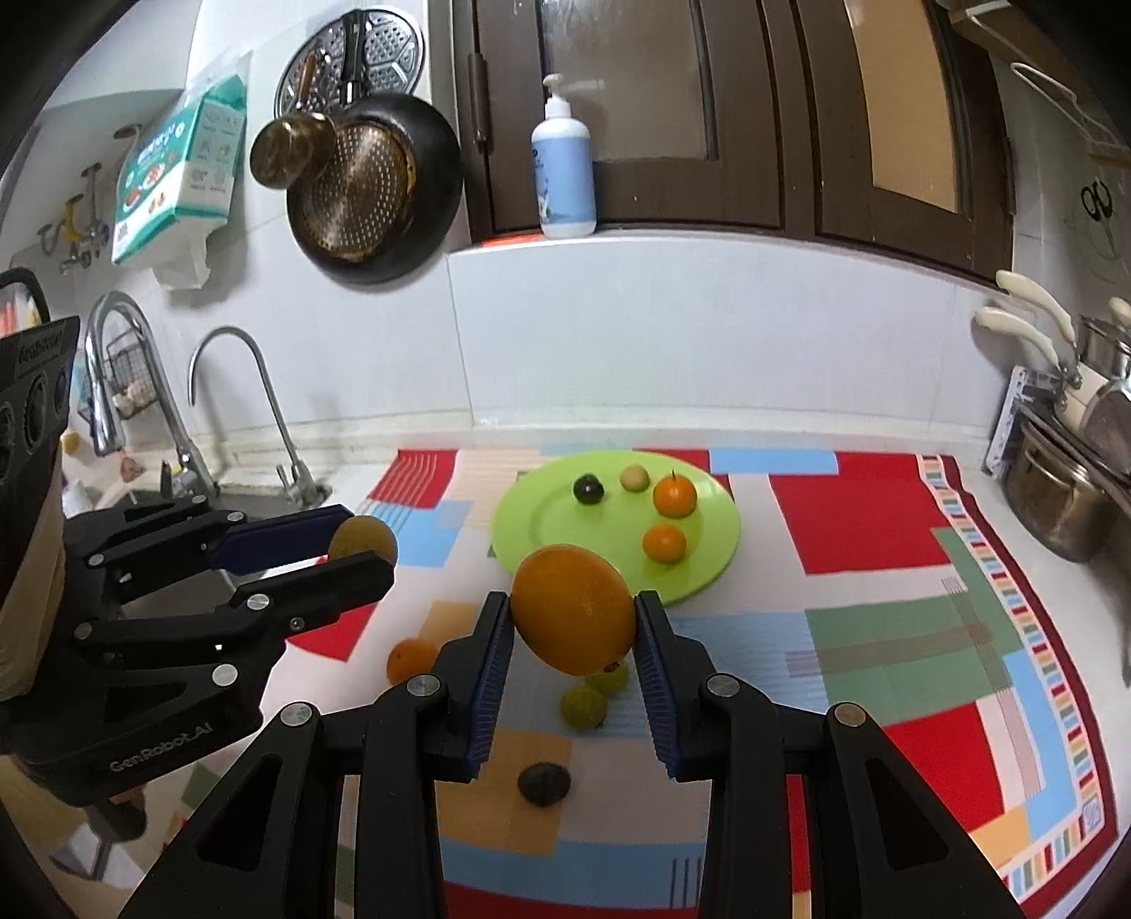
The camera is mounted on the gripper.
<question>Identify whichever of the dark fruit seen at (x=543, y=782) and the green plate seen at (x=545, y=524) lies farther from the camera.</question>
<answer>the green plate</answer>
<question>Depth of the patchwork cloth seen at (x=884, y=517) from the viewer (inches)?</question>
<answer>14.3 inches</answer>
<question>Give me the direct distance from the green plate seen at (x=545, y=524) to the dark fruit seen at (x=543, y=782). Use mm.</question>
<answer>242 millimeters</answer>
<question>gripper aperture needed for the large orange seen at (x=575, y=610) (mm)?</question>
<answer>30 millimeters</answer>
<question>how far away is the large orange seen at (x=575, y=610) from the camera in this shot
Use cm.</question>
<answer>10.3 centimeters</answer>
